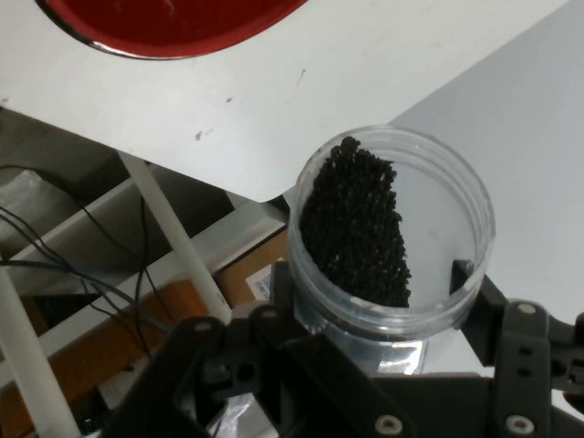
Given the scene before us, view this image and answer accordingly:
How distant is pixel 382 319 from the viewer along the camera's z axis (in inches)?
6.07

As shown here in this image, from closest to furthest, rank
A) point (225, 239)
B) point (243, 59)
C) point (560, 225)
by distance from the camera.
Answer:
point (243, 59), point (560, 225), point (225, 239)

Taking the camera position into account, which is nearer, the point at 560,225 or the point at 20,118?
the point at 560,225

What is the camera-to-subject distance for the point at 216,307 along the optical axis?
106.6 centimetres

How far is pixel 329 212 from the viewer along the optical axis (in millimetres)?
184

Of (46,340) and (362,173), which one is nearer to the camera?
(362,173)

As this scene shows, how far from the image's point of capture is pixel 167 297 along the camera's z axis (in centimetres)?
115.5

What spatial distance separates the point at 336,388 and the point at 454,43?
22.23 inches

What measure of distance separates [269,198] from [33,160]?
33.47 inches

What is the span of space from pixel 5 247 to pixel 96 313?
16.24 inches

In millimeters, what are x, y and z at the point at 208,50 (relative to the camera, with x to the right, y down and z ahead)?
(-40, -81, 266)

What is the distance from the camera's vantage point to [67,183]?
58.56 inches

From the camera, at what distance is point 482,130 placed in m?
0.92

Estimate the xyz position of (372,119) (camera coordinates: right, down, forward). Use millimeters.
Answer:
(97, -121, 671)

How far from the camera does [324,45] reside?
0.45 meters

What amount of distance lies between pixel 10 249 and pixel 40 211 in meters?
0.12

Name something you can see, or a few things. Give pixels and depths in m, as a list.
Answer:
- granules [355, 224]: 0.184 m
- red bowl [174, 27]: 0.256 m

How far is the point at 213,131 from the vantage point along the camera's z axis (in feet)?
1.57
